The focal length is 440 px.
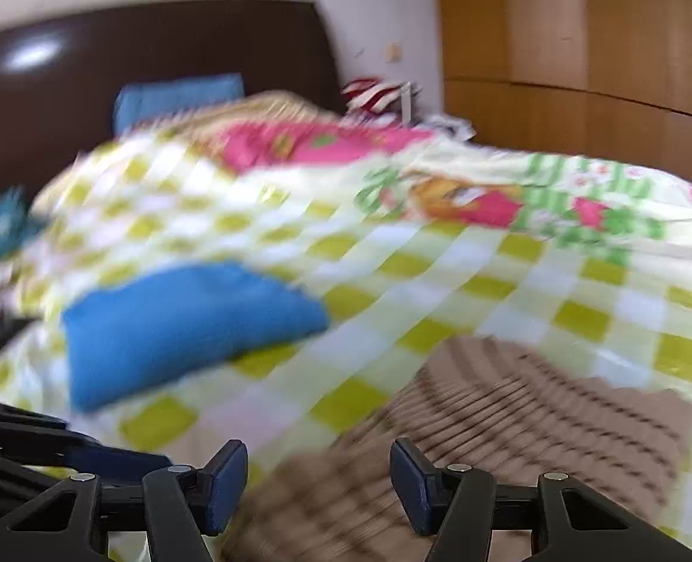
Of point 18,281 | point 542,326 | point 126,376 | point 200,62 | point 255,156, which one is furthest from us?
point 200,62

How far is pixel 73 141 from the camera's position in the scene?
3.094 ft

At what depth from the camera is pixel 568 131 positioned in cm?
190.0

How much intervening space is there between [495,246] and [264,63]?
44.02 inches

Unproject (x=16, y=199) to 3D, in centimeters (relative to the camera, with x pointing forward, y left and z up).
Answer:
(74.5, 69.6, 20.3)

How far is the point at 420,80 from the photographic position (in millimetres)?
2126

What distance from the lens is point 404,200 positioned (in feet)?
2.28

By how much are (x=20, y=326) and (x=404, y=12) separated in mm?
2148

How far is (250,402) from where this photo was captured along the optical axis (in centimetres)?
32.3

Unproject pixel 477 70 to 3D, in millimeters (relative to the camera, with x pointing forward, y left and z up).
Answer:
(2094, -701, 1134)

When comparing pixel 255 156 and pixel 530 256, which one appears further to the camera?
pixel 255 156

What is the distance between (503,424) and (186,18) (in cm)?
136.4

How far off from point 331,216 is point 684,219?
659 mm

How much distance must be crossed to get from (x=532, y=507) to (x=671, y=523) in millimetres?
225

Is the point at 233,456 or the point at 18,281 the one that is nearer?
the point at 233,456

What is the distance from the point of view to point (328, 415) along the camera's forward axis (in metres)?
0.31

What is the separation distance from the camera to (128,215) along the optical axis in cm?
73.0

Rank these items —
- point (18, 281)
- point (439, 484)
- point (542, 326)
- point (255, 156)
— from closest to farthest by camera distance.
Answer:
point (439, 484) → point (542, 326) → point (18, 281) → point (255, 156)

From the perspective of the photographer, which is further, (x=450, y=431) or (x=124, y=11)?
(x=124, y=11)

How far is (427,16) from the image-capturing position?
2.05 m

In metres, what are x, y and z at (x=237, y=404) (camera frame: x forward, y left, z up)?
(0.321, 0.083, -0.094)

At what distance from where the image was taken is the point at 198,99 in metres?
1.08

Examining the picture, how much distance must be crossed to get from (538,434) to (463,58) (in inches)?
91.88
